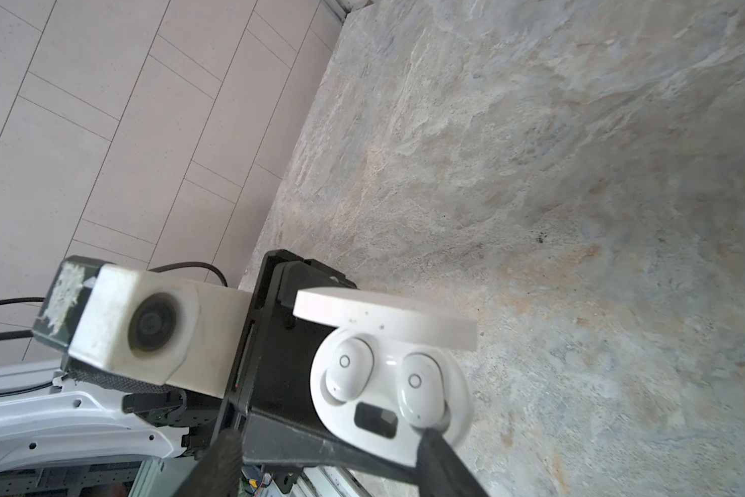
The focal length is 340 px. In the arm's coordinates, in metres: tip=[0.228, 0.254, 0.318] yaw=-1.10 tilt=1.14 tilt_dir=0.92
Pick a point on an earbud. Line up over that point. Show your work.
Earbud: pixel (352, 361)
Spot straight below the gripper: (376, 450)
Gap right in the picture ≈ -0.004 m
Gap up in the picture ≈ 0.027 m
Picture right, in the arm's axes = (cos(yaw), sin(yaw)) = (cos(-1.10), sin(-1.10)) = (0.454, -0.891)
Picture up, in the arm's axes = (-sin(yaw), cos(yaw)) = (0.891, 0.454)
Move = gap right × picture right + gap up × picture up = -0.004 × (0.454, -0.891) + 0.027 × (0.891, 0.454) = (0.022, 0.016) m
Target = tip + move = (0.228, 0.254) + (0.022, 0.016) = (0.250, 0.270) m
Length of the move = √(0.022² + 0.016²) = 0.027 m
Lined up before the move (within 0.02 m)? 0.027 ≥ 0.02, so no
